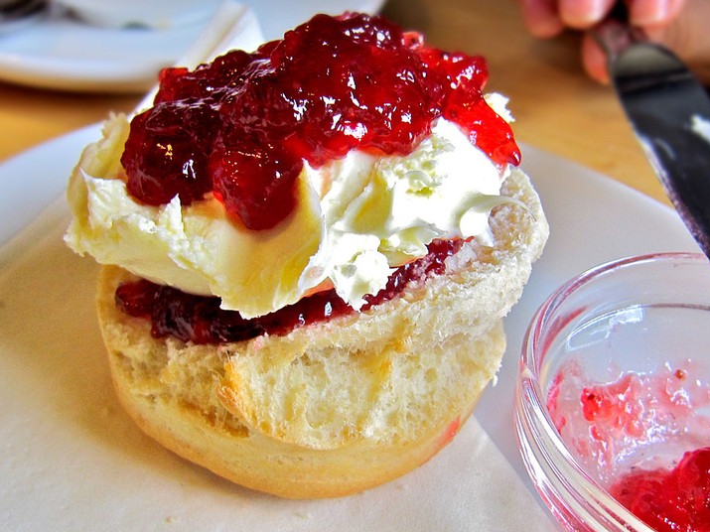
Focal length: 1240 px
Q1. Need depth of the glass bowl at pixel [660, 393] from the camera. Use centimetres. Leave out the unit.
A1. 21.9

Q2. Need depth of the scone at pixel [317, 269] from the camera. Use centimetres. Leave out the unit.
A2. 18.0

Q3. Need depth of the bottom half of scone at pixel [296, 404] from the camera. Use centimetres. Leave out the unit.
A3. 19.0

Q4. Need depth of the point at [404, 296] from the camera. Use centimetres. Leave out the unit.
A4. 19.7

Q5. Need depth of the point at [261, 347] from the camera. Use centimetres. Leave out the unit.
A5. 19.1

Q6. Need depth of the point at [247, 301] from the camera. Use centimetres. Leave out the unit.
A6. 18.1

